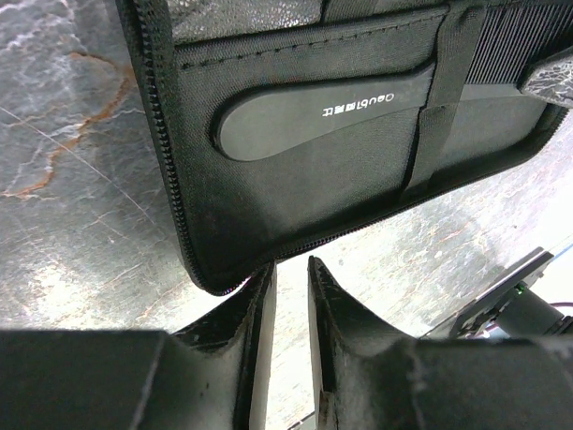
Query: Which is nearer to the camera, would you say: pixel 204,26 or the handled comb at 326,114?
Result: Pixel 204,26, I think.
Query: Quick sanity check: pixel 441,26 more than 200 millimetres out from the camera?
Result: No.
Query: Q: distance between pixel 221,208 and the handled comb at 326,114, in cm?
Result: roughly 4.3 centimetres
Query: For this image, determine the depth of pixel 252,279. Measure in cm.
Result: Around 11.5 centimetres.
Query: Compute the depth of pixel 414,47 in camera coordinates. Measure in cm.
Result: Maybe 11.8 centimetres.
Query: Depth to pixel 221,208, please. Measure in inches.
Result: That's 4.4 inches.
